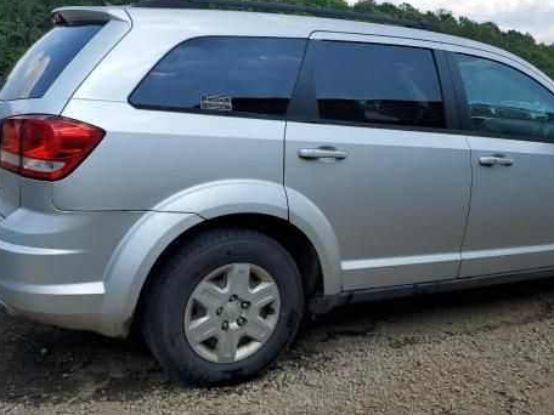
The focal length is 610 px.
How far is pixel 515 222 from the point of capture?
146 inches

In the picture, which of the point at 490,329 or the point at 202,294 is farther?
the point at 490,329

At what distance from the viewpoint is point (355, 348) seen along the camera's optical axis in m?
3.50

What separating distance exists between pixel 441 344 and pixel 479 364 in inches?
11.9

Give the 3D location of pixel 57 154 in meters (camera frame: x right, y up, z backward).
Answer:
(-0.90, 0.22, -2.60)

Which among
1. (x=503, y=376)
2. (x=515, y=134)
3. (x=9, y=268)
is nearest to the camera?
(x=9, y=268)

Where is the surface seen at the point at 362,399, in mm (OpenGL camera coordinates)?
(413, -927, -2927)

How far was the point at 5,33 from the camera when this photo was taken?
151ft

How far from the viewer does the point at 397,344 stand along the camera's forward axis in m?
3.57

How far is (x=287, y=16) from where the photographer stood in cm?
335

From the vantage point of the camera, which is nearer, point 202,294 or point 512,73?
point 202,294

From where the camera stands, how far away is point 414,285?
347cm

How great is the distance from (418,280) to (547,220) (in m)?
1.05

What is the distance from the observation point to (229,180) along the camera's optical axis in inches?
112

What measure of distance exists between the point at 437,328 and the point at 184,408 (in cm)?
176

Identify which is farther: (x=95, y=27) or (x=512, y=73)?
(x=512, y=73)

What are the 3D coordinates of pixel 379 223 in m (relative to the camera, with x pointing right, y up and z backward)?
(0.55, -0.09, -3.26)

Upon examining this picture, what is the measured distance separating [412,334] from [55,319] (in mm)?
2073

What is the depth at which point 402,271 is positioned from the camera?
11.1ft

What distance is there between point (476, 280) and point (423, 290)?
0.42m

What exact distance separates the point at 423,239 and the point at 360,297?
50 cm

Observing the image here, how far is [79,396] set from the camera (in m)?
2.94

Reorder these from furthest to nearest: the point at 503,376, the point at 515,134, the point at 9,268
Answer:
1. the point at 515,134
2. the point at 503,376
3. the point at 9,268
